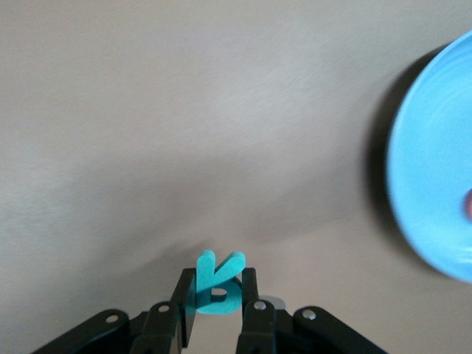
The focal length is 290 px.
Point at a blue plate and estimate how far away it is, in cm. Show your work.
Position in the image: (430, 143)
Endpoints: (429, 63), (429, 263)
Span in the image = 263 - 63 = 200 px
Real span ≈ 14.6 cm
Distance = focal length × real span / span in the image = 290 × 14.6 / 200 = 21.2 cm
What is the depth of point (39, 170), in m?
0.21
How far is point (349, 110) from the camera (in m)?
0.22
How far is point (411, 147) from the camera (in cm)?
22.1
